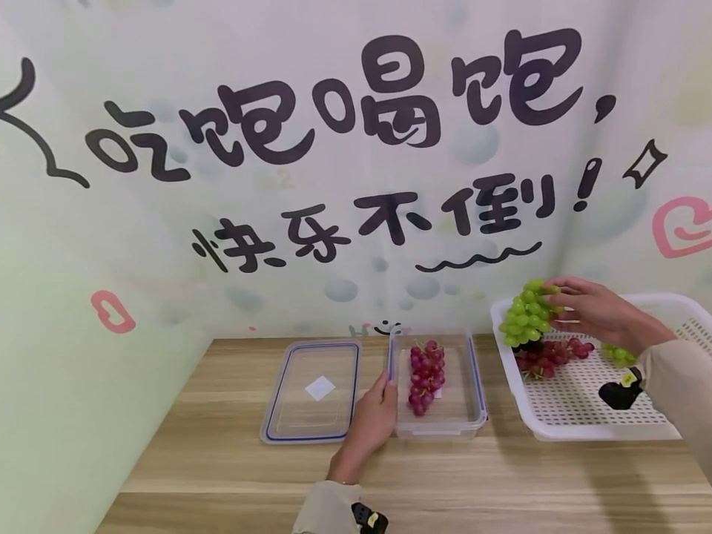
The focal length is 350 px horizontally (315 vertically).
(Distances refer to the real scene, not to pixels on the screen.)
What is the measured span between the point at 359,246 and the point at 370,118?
214 millimetres

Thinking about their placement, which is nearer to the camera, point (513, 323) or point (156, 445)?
point (513, 323)

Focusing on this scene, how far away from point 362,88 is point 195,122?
0.203 m

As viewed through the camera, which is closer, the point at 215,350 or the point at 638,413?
the point at 638,413

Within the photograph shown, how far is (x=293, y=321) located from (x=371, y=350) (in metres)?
0.166

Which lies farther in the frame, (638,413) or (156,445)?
(156,445)

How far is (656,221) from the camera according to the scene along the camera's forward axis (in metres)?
0.505

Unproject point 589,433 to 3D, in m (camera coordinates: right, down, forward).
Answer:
(0.288, 0.228, 0.407)

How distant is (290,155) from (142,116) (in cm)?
17.1

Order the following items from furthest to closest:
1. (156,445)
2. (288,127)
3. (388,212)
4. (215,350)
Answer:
(215,350)
(156,445)
(388,212)
(288,127)

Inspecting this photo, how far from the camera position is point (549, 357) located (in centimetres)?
56.4

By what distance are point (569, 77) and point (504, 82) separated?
73mm

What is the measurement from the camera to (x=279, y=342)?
2.497 feet

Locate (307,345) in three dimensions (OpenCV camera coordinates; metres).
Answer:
(-0.094, 0.171, 0.716)

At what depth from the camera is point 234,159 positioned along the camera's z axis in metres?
0.471

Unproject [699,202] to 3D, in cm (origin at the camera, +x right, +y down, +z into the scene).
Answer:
(50.5, -10.5, 46.6)

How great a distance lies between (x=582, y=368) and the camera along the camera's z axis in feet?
1.903

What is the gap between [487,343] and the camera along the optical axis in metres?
0.655

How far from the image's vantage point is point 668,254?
523mm

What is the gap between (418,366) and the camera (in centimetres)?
60.2

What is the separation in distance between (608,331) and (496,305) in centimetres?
20.2

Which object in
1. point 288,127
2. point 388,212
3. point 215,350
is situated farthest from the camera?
point 215,350

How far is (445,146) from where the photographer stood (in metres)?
0.445
